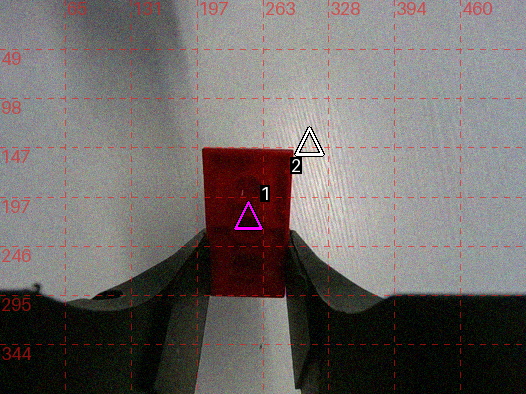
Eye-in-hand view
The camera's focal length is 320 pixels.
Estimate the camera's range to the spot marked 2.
The z-distance from the camera to the spot marked 2 is 253 mm.
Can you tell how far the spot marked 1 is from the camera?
The spot marked 1 appears at a camera distance of 127 mm.
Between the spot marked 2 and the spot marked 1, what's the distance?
Going straight from the spot marked 2 to the spot marked 1 covers 143 mm.
